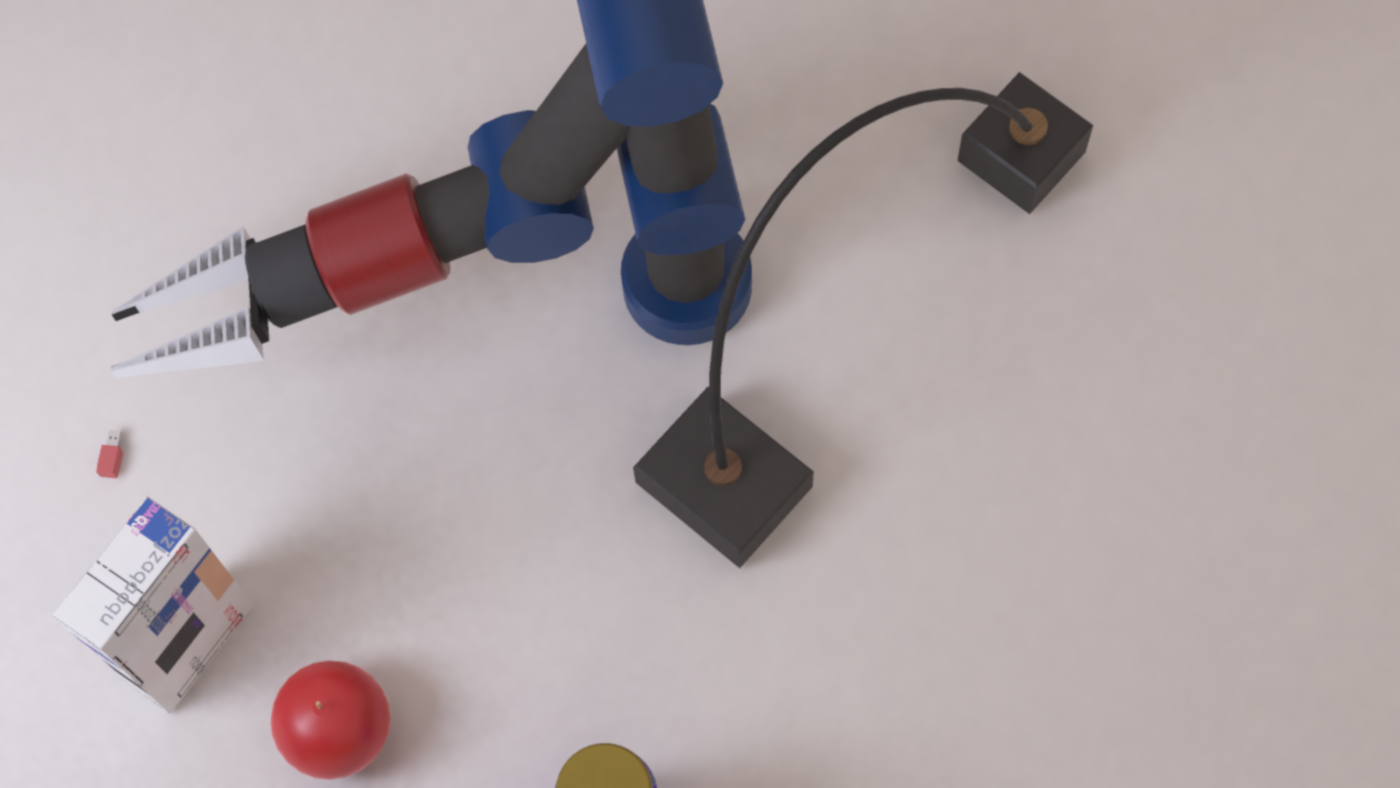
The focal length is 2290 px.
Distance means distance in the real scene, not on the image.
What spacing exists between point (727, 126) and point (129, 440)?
483mm

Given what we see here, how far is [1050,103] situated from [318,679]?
2.123 feet

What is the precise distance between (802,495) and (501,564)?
0.210 m

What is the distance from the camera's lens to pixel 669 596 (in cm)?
154.6

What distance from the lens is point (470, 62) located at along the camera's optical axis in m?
1.697

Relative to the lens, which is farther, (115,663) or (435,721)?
(435,721)

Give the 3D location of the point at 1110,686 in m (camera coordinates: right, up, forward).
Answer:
(0.272, -0.194, 1.516)

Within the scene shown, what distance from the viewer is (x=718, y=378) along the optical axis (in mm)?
1436

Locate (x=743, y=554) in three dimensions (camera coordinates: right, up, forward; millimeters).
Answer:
(29, -107, 1530)

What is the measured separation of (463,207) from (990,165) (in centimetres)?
39.1

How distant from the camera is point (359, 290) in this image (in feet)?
4.852

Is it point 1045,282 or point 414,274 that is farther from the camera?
point 1045,282

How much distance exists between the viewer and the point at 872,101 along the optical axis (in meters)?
1.677

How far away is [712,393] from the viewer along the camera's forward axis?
1450 millimetres

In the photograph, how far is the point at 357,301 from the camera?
1486 mm

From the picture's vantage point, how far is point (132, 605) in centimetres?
137.5

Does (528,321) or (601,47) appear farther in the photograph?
(528,321)
